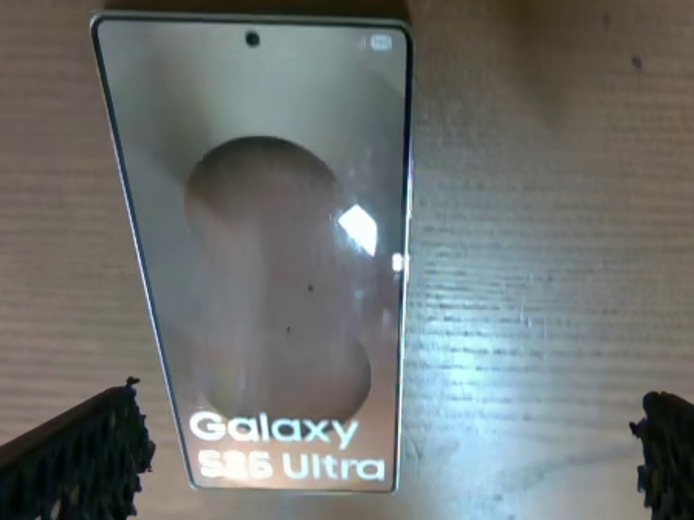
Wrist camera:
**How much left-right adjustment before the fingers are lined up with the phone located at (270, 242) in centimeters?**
Seen from the wrist camera, the phone located at (270, 242) is offset from the fingertips by 3.8 cm left.

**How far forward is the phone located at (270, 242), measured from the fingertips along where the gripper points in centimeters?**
Along the gripper's pointing direction, the phone located at (270, 242) lies ahead of the fingertips by 5.8 cm.

